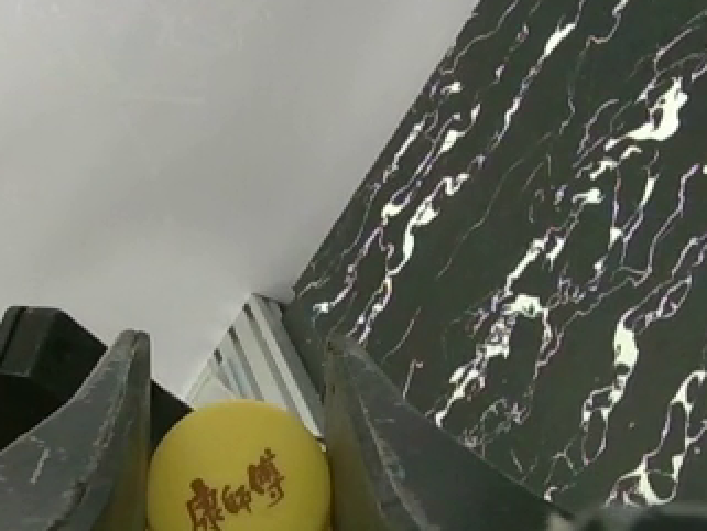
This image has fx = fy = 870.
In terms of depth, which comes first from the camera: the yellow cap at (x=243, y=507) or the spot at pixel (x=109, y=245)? The yellow cap at (x=243, y=507), it seems.
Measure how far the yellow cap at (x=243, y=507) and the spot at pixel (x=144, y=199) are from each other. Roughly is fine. Straight line: 662 millimeters.
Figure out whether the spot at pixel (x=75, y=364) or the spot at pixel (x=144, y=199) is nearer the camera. The spot at pixel (x=75, y=364) is closer to the camera.
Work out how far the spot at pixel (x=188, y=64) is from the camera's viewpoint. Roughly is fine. Approximately 702 millimeters.
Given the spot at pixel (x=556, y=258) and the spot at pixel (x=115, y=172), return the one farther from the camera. I think the spot at pixel (x=115, y=172).
